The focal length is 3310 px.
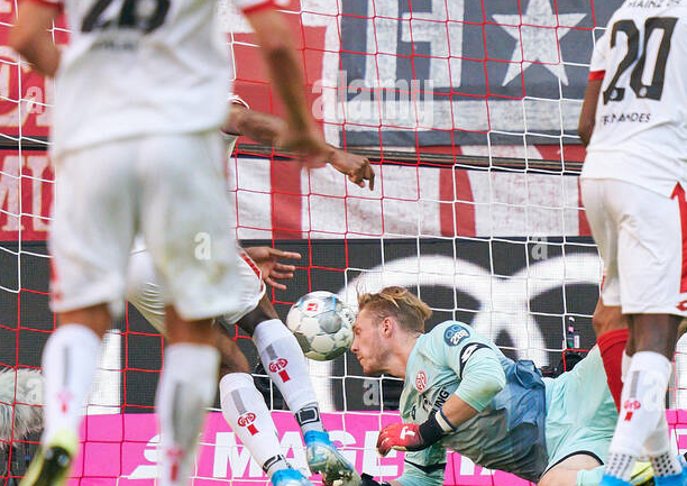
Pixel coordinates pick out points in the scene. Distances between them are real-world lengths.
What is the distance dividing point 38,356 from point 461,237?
2628 mm

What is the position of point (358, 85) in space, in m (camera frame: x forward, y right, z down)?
(20.76, 0.10, -0.99)

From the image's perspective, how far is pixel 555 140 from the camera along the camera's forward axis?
20480 mm

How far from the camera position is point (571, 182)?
20314 millimetres

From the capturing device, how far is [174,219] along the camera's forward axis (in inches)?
341

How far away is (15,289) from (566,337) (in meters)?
3.09

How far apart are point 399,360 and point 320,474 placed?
935 millimetres

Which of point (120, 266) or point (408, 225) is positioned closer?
point (120, 266)

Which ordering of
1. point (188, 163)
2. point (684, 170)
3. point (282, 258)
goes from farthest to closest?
point (282, 258) > point (684, 170) > point (188, 163)

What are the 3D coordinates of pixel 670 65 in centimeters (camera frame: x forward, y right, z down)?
(1214, 120, -65)

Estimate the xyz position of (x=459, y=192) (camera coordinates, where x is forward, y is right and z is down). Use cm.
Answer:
(2038, 72, -31)

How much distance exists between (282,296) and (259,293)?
3.67m

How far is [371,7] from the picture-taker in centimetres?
2095

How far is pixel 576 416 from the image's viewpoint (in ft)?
54.8

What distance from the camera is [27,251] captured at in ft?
60.9

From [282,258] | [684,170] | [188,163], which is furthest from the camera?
[282,258]

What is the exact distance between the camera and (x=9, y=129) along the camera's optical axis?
2066 cm

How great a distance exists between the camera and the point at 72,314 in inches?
352

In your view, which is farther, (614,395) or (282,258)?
(282,258)

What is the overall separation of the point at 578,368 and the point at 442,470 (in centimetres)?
87

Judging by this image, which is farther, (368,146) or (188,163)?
(368,146)

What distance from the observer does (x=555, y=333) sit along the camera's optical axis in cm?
1859

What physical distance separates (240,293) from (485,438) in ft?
7.21
